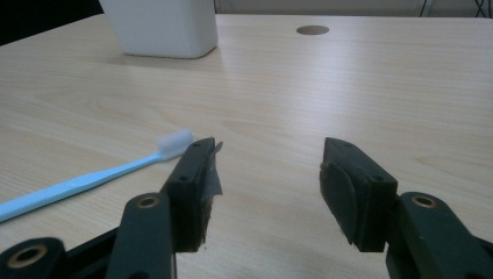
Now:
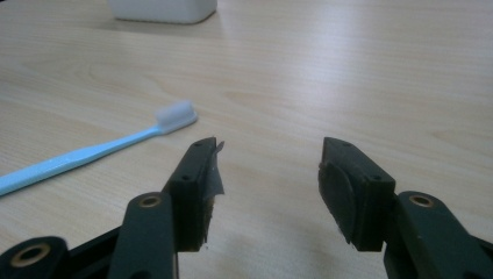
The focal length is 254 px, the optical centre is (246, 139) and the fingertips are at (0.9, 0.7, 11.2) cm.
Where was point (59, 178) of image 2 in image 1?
[64, 202]
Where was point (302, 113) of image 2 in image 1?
[296, 140]
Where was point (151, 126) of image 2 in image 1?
[153, 152]
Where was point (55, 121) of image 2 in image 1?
[63, 148]
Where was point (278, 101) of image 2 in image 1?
[273, 130]
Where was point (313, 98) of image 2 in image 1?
[306, 126]
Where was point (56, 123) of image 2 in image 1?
[64, 150]
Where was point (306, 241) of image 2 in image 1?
[296, 262]
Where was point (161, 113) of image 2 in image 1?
[162, 140]
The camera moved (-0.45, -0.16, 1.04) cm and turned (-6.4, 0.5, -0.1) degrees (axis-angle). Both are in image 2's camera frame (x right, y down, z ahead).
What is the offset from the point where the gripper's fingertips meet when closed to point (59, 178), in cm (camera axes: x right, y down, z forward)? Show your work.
In image 1: (64, 202)
Lens distortion: small
With the camera's turn undone = (64, 202) rotated by (6.4, -0.5, 0.1) degrees = (64, 173)
Parallax in x = 64 - 59 = 5 px, too small to triangulate
Estimated depth ~ 15.7 cm
Right of the camera = (x - centre x) * depth / focal length = (59 - 246) * 15.7 / 254 = -11.6 cm
Down from the camera = (y - centre y) * depth / focal length = (178 - 139) * 15.7 / 254 = 2.4 cm
Offset = (right, down, depth) - fingertips = (-11.6, 2.4, 15.7) - (0.9, 0.7, 11.2) = (-12.5, 1.7, 4.5) cm
Between the fingers? no
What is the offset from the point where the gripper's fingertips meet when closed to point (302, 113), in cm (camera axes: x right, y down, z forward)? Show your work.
In image 1: (296, 140)
Lens distortion: small
With the camera's turn undone = (296, 140) rotated by (6.4, -0.5, 0.1) degrees = (294, 112)
Parallax in x = 294 - 302 = -8 px, too small to triangulate
Estimated depth ~ 18.0 cm
Right of the camera = (x - centre x) * depth / focal length = (302 - 246) * 18.0 / 254 = 4.0 cm
Down from the camera = (y - centre y) * depth / focal length = (113 - 139) * 18.0 / 254 = -1.8 cm
Offset = (right, down, depth) - fingertips = (4.0, -1.8, 18.0) - (0.9, 0.7, 11.2) = (3.1, -2.5, 6.8) cm
Between the fingers? no
